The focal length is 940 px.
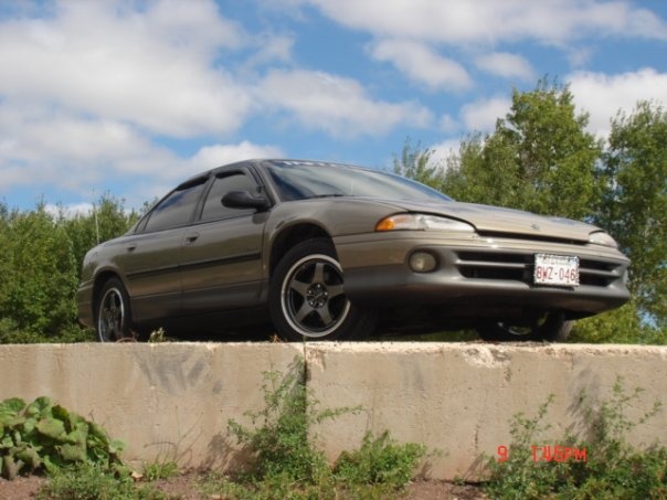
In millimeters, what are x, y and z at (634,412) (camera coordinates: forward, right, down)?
(4762, 1528, 824)

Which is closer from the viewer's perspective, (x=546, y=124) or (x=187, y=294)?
(x=187, y=294)

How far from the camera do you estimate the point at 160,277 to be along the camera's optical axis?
7.02 metres

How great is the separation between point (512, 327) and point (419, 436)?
2.40 m

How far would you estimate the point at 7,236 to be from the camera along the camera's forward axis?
30422 millimetres

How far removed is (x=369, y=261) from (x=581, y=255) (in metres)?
1.36

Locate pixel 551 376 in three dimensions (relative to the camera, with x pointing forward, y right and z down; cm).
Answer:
(480, 112, 65)

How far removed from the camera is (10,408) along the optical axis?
18.2ft

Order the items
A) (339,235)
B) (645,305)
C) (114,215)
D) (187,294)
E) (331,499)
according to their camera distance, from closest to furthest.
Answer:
(331,499), (339,235), (187,294), (114,215), (645,305)

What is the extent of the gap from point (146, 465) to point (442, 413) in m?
1.72

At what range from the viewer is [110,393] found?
18.1 feet

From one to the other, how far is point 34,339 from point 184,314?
18.8 meters

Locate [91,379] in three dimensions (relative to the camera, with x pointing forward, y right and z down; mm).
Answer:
(5613, -1451, 773)

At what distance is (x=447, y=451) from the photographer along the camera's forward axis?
190 inches

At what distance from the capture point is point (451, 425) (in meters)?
4.84

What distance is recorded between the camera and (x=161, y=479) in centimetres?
515

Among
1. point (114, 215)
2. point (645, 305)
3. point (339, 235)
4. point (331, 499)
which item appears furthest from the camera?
point (645, 305)

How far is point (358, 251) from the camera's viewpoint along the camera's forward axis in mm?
5484

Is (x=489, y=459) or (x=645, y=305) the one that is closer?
(x=489, y=459)

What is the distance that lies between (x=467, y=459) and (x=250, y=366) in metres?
1.26

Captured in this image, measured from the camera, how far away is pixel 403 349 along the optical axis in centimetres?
491

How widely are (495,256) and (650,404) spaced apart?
1192 millimetres
